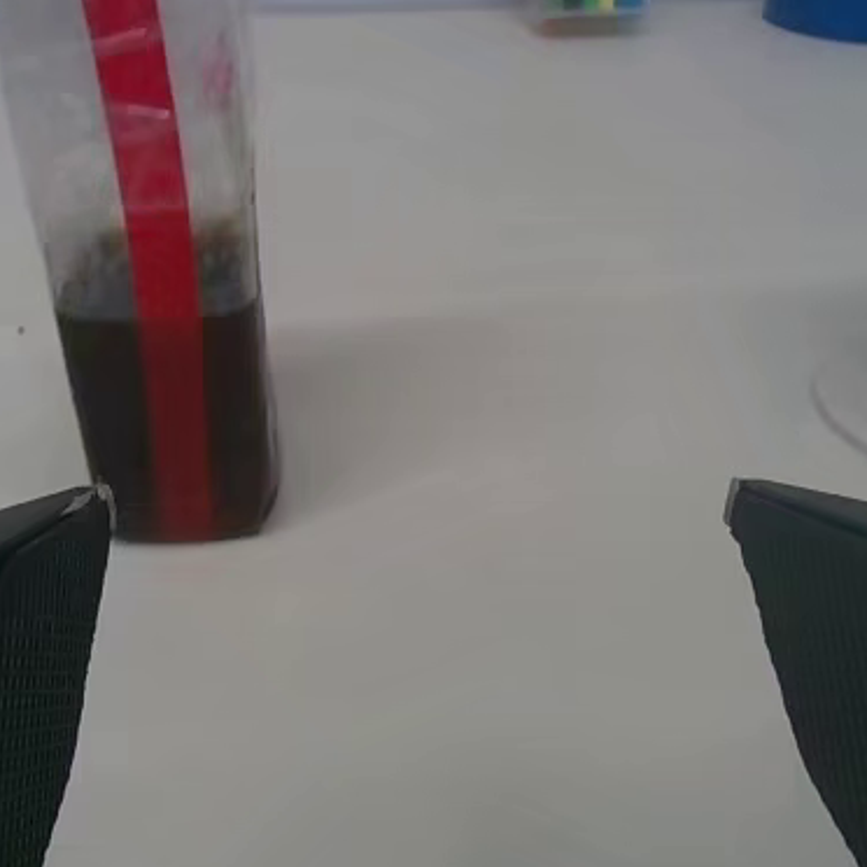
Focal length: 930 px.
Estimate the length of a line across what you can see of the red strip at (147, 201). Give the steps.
True span ≈ 1.1 cm
Edges: (124, 205), (187, 195)
Span in the image = √((187 - 124)² + (205 - 195)²) = 64 px
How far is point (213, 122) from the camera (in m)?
0.162
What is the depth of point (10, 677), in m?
0.073
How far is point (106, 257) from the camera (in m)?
0.173
